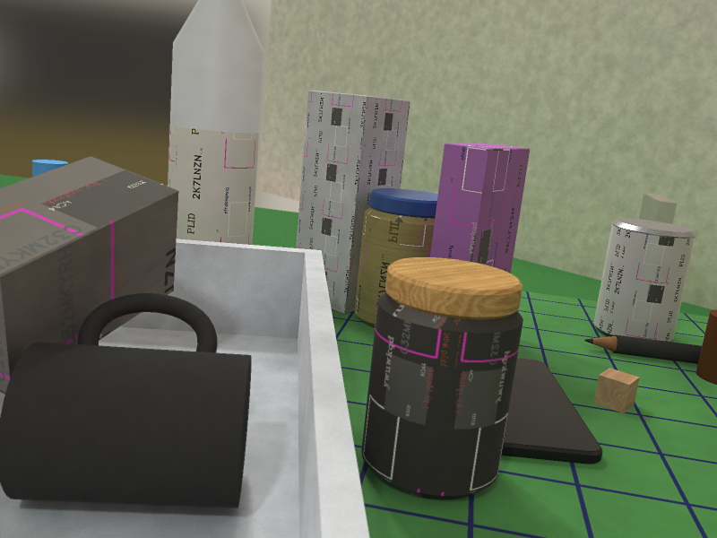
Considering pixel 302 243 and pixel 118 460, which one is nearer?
pixel 118 460

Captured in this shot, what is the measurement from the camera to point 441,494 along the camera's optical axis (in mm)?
349

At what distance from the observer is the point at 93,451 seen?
11.30 inches

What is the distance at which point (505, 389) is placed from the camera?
350mm

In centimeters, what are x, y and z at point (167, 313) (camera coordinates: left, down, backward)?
(10.0, 2.3, -35.9)

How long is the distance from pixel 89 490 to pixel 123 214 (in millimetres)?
137

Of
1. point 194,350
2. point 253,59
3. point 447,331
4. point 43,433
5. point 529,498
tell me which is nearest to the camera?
point 43,433

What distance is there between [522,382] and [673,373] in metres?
0.164

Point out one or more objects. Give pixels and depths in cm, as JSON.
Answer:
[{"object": "can", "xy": [643, 279], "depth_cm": 63.3}, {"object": "box", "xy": [346, 177], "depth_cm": 63.0}, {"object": "mug", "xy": [127, 417], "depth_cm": 29.0}, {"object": "jar", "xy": [442, 376], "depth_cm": 33.4}]

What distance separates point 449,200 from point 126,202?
0.265 metres

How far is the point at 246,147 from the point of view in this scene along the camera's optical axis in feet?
2.211

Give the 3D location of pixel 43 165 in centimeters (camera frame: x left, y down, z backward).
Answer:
(28.0, -9.2, -61.4)

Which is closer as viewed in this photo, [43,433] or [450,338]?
[43,433]

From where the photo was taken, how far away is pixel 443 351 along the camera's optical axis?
331 millimetres

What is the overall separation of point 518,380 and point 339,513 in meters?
0.326

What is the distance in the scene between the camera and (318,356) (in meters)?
0.330

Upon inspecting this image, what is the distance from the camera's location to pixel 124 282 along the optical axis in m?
0.376

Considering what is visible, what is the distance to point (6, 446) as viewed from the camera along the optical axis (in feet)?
0.929
